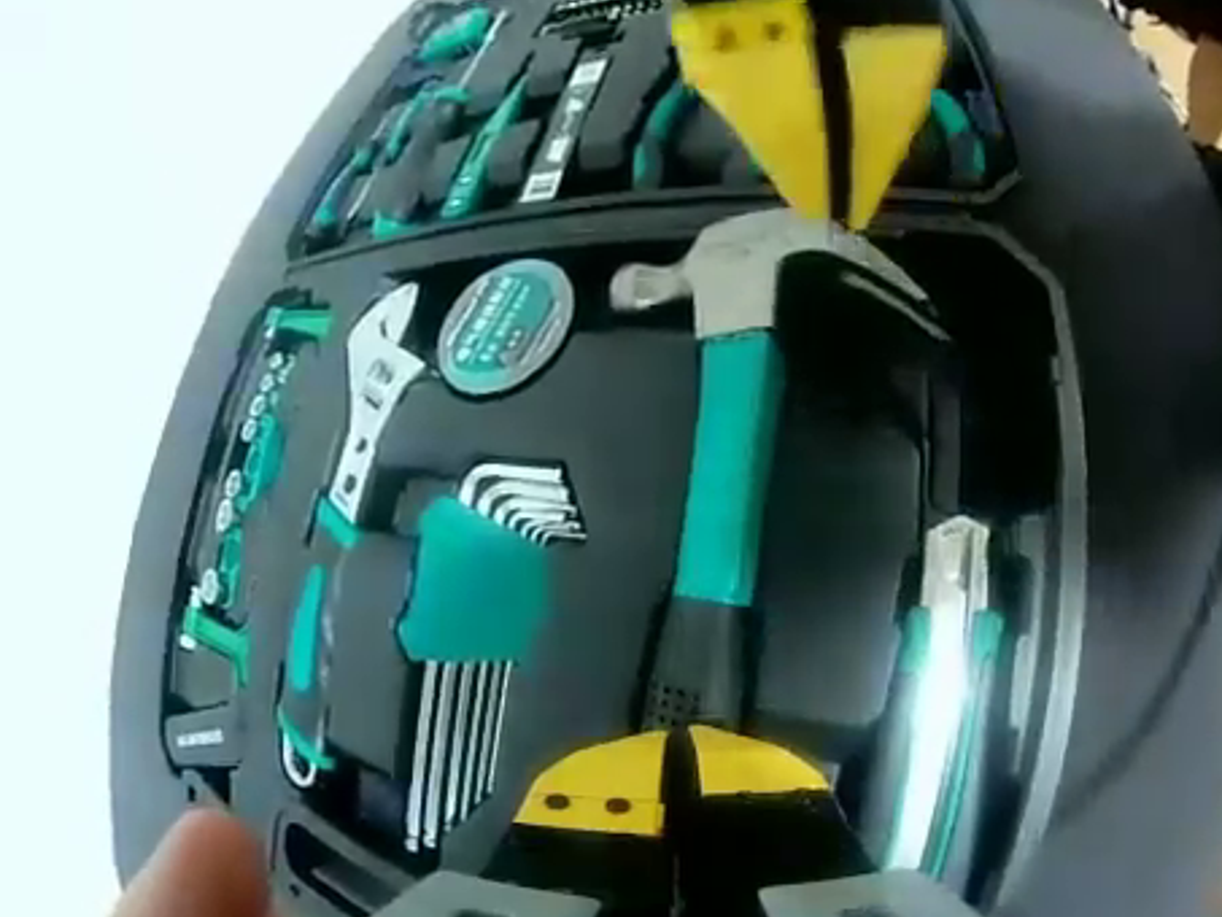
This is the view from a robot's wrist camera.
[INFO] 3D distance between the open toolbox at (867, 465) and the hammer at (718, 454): 3.8 cm
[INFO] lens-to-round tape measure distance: 18.5 cm
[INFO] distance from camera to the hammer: 14.0 cm
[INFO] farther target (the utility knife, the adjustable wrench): the adjustable wrench
